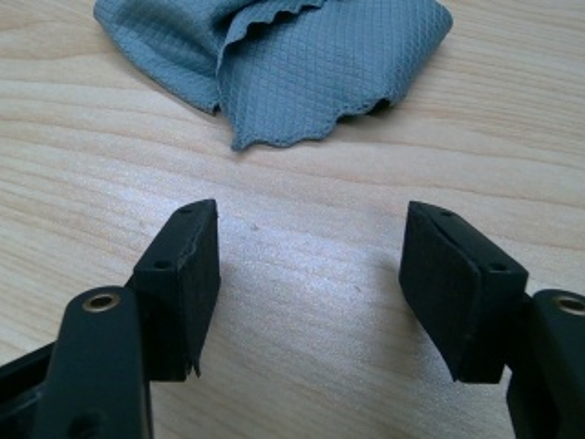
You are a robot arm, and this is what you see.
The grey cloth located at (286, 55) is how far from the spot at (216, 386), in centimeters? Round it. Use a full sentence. Taking depth into account, the spot at (216, 386) and the grey cloth located at (286, 55) are 11 cm apart.
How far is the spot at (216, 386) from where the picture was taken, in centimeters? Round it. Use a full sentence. The spot at (216, 386) appears at a camera distance of 9 cm.
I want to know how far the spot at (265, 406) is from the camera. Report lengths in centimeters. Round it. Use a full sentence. The depth of the spot at (265, 406) is 9 cm.
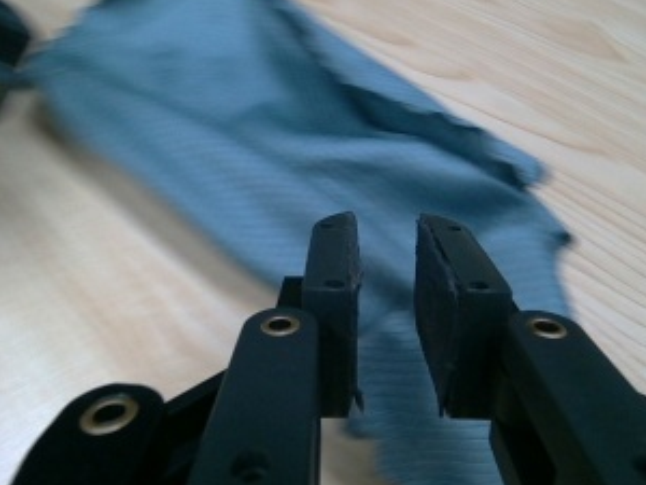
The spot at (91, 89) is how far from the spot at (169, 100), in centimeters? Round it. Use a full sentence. Taking depth into account, the spot at (169, 100) and the spot at (91, 89) are 3 cm apart.
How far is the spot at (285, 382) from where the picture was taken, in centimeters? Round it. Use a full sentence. The spot at (285, 382) appears at a camera distance of 6 cm.
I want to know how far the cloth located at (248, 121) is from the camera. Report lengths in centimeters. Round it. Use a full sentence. The depth of the cloth located at (248, 121) is 19 cm.
